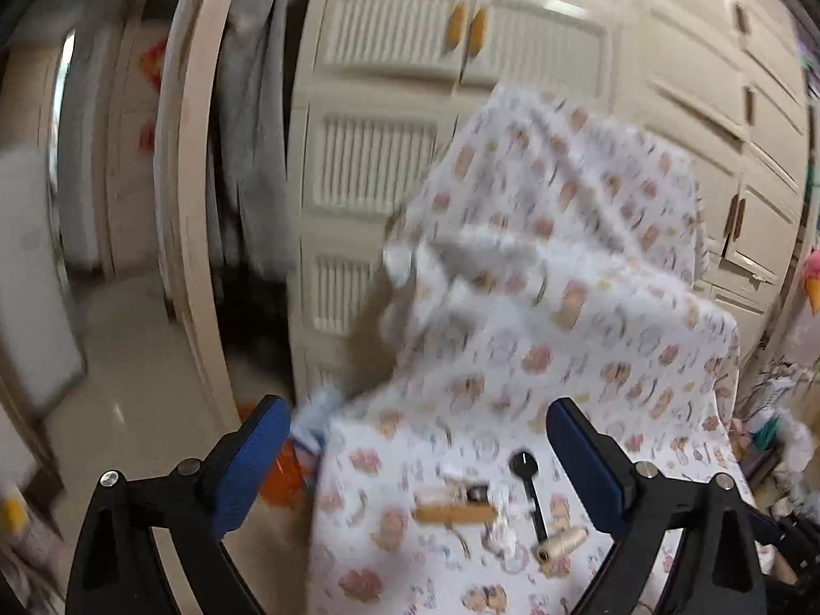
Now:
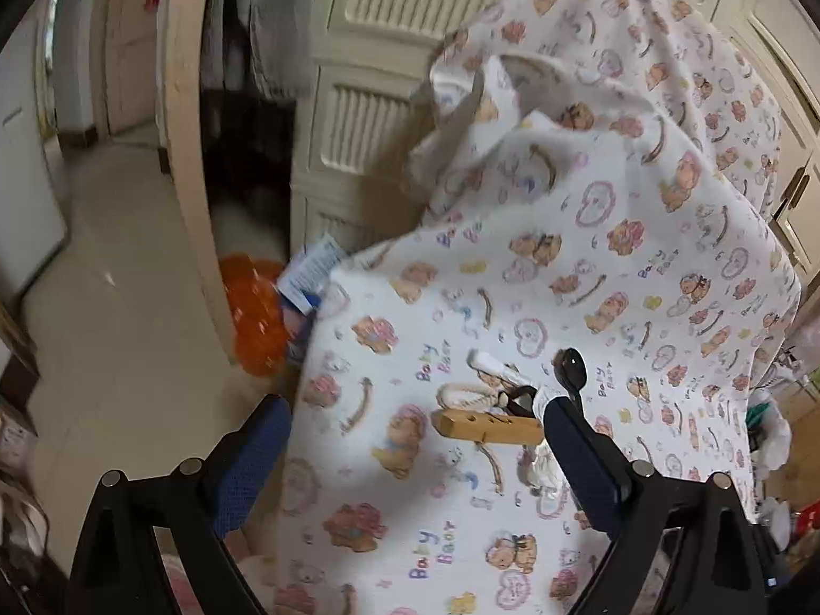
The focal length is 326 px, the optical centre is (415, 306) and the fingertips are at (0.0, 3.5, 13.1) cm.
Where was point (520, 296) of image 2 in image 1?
[469, 420]
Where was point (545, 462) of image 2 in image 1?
[501, 534]
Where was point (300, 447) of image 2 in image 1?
[320, 537]
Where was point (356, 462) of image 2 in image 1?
[360, 544]
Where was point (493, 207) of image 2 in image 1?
[433, 364]
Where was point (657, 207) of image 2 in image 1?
[555, 332]
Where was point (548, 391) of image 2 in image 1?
[504, 485]
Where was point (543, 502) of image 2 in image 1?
[507, 562]
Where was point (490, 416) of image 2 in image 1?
[453, 506]
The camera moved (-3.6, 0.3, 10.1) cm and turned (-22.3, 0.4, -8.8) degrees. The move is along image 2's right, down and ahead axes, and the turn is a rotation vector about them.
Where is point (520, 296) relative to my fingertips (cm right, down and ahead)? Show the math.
Match in image 1: (469, 420)
Lens distortion: small
Without the rotation = (469, 420) rotated by (22.3, -0.4, 8.8) degrees = (456, 295)
Shift in x = 456 - 520 = -64 px
Pixels from centre = 456 - 415 = 41 px
Depth = (focal length * move right - pixels from centre * move ahead) / shift = (326 * (-3.6) - 41 * 10.1) / (-64) = (-1173.6 - 414.1) / (-64) = -1587.7 / (-64) = 24.8 cm
Right of the camera: about 8.3 cm
Down from the camera: about -0.8 cm
Offset = (right, down, depth) - fingertips = (8.3, -0.8, 24.8) - (0.0, 3.5, 13.1) = (8.3, -4.3, 11.7) cm
If I closed now, would that point be between the fingertips? no
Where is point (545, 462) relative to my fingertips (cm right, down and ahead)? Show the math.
Match in image 1: (501, 534)
Lens distortion: too large to triangulate
Depth by eye: about 18.9 cm
Right of the camera: about 8.7 cm
Down from the camera: about 10.5 cm
Offset = (right, down, depth) - fingertips = (8.7, 10.5, 18.9) - (0.0, 3.5, 13.1) = (8.7, 7.0, 5.8) cm
If I closed now, would that point be between the fingertips? no
